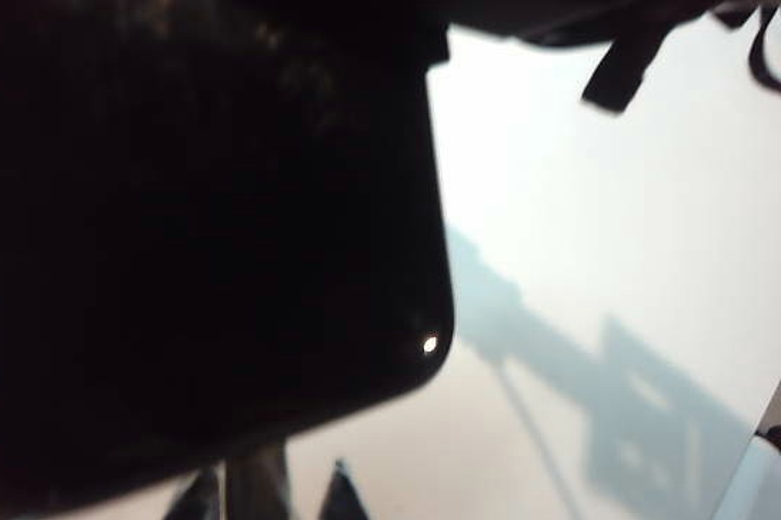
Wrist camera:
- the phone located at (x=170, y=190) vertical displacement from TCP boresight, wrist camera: Up: 4 cm.
